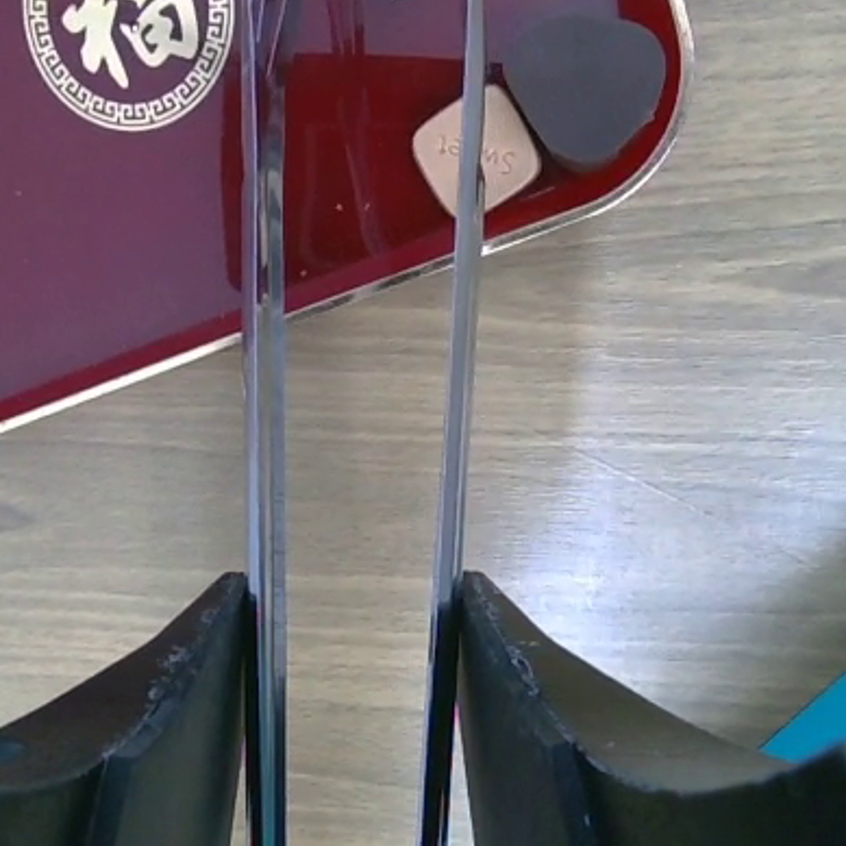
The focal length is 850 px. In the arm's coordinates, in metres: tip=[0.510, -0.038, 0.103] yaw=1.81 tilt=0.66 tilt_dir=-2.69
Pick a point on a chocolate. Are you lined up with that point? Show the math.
Chocolate: pixel (583, 77)
Going straight down, the gripper lands at: (407, 483)
Gap right in the image: about 0.040 m
Gap up in the image: about 0.096 m
Image right, in the arm's axes = (cos(yaw), sin(yaw)) = (cos(1.81), sin(1.81)) = (-0.237, 0.972)
Image up, in the arm's axes = (-sin(yaw), cos(yaw)) = (-0.972, -0.237)
Move = gap right * image right + gap up * image up = 0.040 * (-0.237, 0.972) + 0.096 * (-0.972, -0.237) = (-0.103, 0.016) m
New position = tip + move = (0.510, -0.038) + (-0.103, 0.016) = (0.407, -0.022) m
Length of the move = sqrt((-0.103)^2 + 0.016^2) = 0.104 m
Lined up (within 0.02 m)? 0.104 >= 0.02, so no
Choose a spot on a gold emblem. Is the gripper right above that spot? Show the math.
Gold emblem: pixel (129, 40)
Going straight down, the gripper lands at: (407, 483)
Gap right in the image: about -0.069 m
Gap up in the image: about 0.113 m
Image right, in the arm's axes = (cos(yaw), sin(yaw)) = (cos(1.81), sin(1.81)) = (-0.237, 0.972)
Image up, in the arm's axes = (-sin(yaw), cos(yaw)) = (-0.972, -0.237)
Move = gap right * image right + gap up * image up = -0.069 * (-0.237, 0.972) + 0.113 * (-0.972, -0.237) = (-0.093, -0.094) m
New position = tip + move = (0.510, -0.038) + (-0.093, -0.094) = (0.417, -0.132) m
Length of the move = sqrt((-0.093)^2 + (-0.094)^2) = 0.132 m
Lined up (within 0.02 m)? 0.132 >= 0.02, so no
